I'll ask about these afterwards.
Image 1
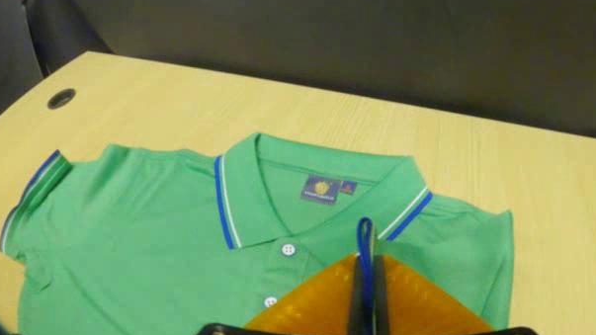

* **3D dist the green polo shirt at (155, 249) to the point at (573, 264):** 12.3 in
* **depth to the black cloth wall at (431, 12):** 9.7 in
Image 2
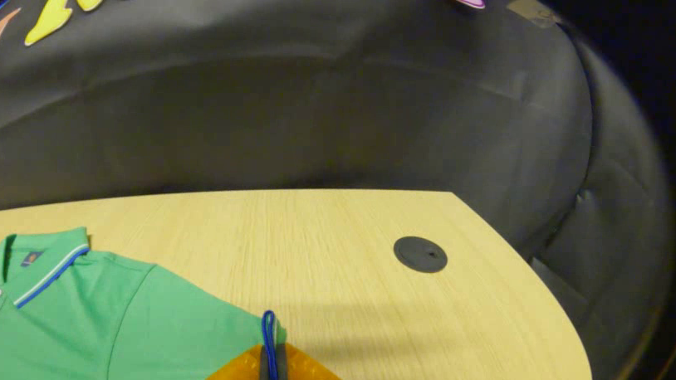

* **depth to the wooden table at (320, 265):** 7.7 in
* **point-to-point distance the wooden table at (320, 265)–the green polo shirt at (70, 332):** 7.9 in
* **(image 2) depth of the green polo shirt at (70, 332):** 3.2 in
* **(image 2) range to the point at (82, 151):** 9.3 in
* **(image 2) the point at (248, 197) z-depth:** 11.7 in
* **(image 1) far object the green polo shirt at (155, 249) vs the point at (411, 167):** the point at (411, 167)
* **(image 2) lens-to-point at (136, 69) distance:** 8.6 in
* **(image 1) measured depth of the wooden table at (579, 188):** 8.4 in
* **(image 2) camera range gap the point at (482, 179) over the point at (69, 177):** 5.8 in
